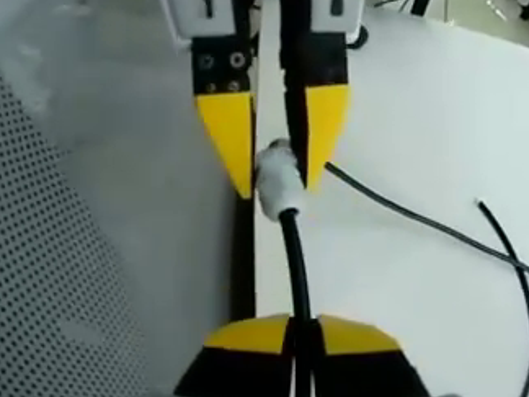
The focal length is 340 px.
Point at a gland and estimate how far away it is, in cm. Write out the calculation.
Pixel: (275, 175)
Edges: (257, 186), (298, 175)
Span in the image = sqrt((298 - 257)^2 + (186 - 175)^2) = 42 px
Physical span: about 1.7 cm
Distance = focal length * physical span / span in the image = 340 * 1.7 / 42 = 13.8 cm
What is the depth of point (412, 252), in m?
0.301
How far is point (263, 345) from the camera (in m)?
0.084
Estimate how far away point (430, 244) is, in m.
0.309
